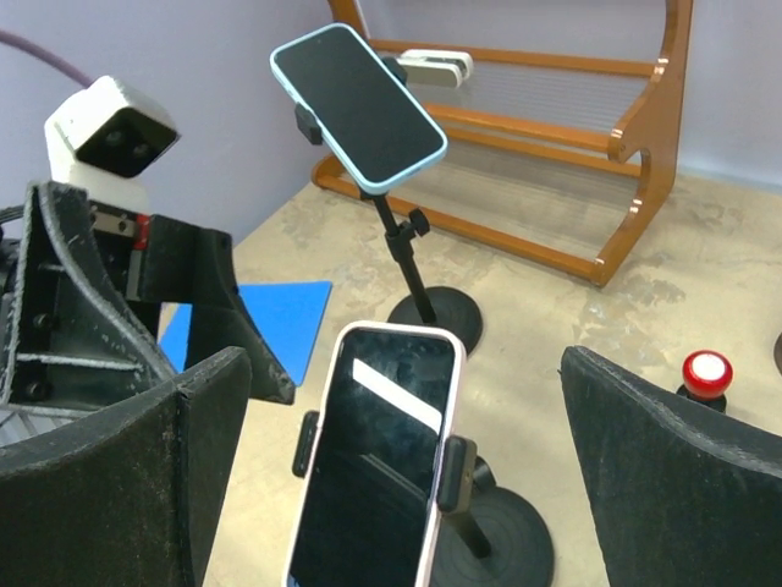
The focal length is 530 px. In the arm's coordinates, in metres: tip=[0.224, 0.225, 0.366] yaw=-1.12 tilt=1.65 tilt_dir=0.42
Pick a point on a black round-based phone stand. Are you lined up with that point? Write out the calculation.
Black round-based phone stand: pixel (521, 561)
Where the gripper would land if lowered vertically: below the picture
Gap right in the picture ~ -0.008 m
Gap up in the picture ~ 0.047 m
Picture right, in the arm's axes = (cos(yaw), sin(yaw)) = (cos(-1.12), sin(-1.12)) = (0.436, -0.900)
Picture up, in the arm's axes = (-sin(yaw), cos(yaw)) = (0.900, 0.436)
Move = gap right * picture right + gap up * picture up = -0.008 * (0.436, -0.900) + 0.047 * (0.900, 0.436) = (0.039, 0.028) m
Target = tip + move = (0.224, 0.225) + (0.039, 0.028) = (0.263, 0.253) m
Distance to move = sqrt(0.039**2 + 0.028**2) = 0.048 m
Lined up (within 0.02 m)? 0.048 >= 0.02, so no
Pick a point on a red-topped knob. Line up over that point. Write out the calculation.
Red-topped knob: pixel (708, 367)
Where the gripper would land if lowered vertically: below the picture
Gap right in the picture ~ 0.163 m
Gap up in the picture ~ 0.155 m
Picture right, in the arm's axes = (cos(yaw), sin(yaw)) = (cos(-1.12), sin(-1.12)) = (0.436, -0.900)
Picture up, in the arm's axes = (-sin(yaw), cos(yaw)) = (0.900, 0.436)
Move = gap right * picture right + gap up * picture up = 0.163 * (0.436, -0.900) + 0.155 * (0.900, 0.436) = (0.211, -0.079) m
Target = tip + move = (0.224, 0.225) + (0.211, -0.079) = (0.435, 0.146) m
Distance to move = sqrt(0.211**2 + (-0.079)**2) = 0.225 m
Lined up before the move (within 0.02 m)? 0.225 >= 0.02, so no
